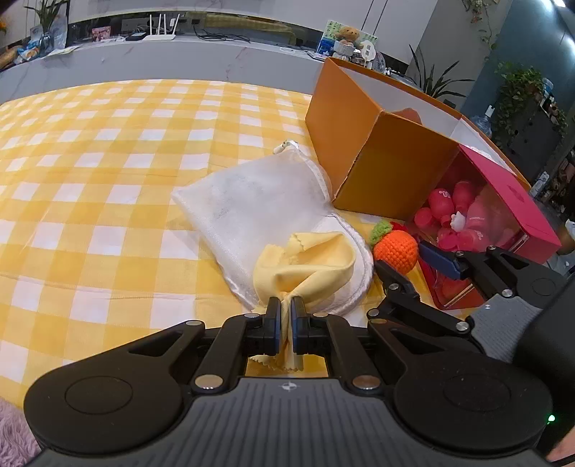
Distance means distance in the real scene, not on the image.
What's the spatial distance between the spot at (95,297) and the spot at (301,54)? About 169.7 centimeters, straight-line.
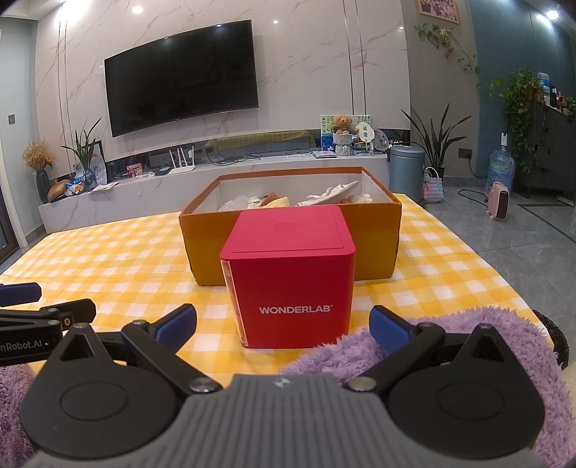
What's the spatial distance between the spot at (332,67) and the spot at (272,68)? About 41.8 centimeters, straight-line.
